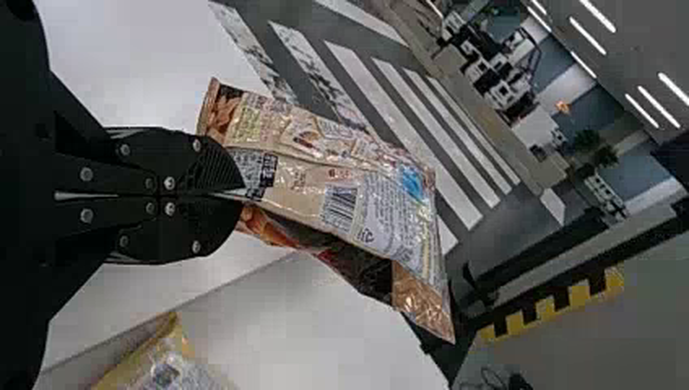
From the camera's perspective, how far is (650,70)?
21.705 feet

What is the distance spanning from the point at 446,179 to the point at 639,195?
11.61 metres

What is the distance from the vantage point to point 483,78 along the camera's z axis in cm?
843.0

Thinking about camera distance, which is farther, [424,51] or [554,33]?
[554,33]

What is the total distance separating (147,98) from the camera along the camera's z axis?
16.97 inches

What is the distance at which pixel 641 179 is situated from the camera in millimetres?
11227

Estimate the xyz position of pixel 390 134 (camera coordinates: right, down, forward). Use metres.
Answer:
(0.356, -0.520, 3.092)

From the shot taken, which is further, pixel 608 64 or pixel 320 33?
pixel 608 64

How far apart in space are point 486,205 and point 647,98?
7.63 meters

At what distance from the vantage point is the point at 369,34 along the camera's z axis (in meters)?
4.84

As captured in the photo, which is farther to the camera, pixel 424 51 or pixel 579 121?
pixel 579 121

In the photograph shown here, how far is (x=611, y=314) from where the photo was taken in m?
1.71

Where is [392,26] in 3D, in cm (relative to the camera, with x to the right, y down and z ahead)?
(77.6, -305.7, 644.3)

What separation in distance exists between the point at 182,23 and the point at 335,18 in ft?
13.36

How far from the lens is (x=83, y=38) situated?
1.384ft

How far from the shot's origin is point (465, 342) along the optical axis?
6.280ft

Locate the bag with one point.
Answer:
[342,190]

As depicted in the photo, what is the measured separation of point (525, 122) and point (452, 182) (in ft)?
17.87
